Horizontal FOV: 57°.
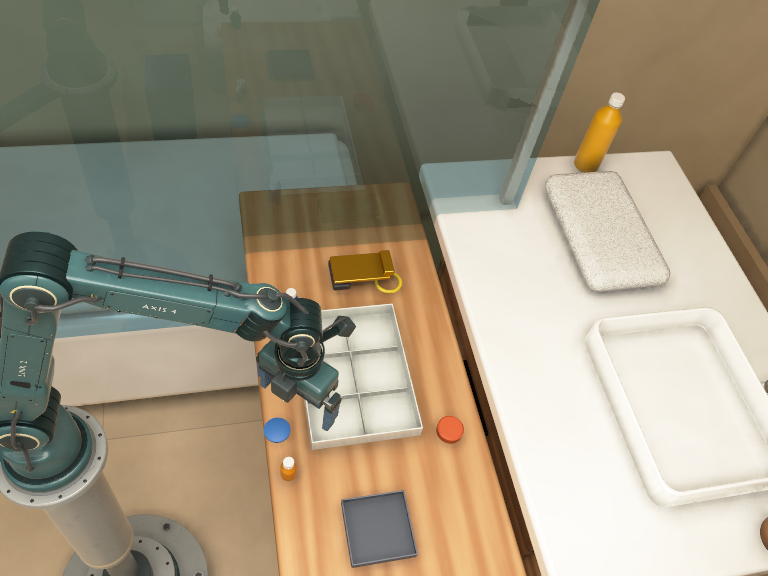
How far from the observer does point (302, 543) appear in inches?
50.27

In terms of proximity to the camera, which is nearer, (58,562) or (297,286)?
(297,286)

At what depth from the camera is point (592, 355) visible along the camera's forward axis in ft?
4.825

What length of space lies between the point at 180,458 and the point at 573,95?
69.46 inches

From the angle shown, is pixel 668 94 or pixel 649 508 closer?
pixel 649 508

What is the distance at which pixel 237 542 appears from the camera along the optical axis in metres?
2.018

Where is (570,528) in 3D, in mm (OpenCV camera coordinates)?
(329, 425, 1260)

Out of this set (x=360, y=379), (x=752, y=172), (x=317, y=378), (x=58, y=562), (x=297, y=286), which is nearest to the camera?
(x=317, y=378)

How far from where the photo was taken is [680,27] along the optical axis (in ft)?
7.619

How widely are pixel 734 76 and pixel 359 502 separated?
212.8 centimetres

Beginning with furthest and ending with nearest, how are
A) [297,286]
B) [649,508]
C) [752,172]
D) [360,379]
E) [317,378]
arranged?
[752,172]
[297,286]
[360,379]
[649,508]
[317,378]

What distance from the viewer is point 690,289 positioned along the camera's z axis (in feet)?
5.327

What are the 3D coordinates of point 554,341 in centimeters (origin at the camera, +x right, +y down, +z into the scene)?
(35.7, 11.2, 149.3)

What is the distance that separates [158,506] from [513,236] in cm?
127.1

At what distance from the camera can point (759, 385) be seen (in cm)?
141.8

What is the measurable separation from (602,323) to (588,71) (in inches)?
49.06

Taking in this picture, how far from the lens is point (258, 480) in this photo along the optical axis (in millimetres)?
2131

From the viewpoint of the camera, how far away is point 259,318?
86.7 centimetres

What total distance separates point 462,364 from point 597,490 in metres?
0.381

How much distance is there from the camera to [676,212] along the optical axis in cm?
176.7

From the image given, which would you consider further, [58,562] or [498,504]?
[58,562]

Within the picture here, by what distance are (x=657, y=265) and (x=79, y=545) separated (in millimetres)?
1338

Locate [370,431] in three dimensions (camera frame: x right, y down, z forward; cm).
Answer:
(-2.7, 28.5, 141.7)
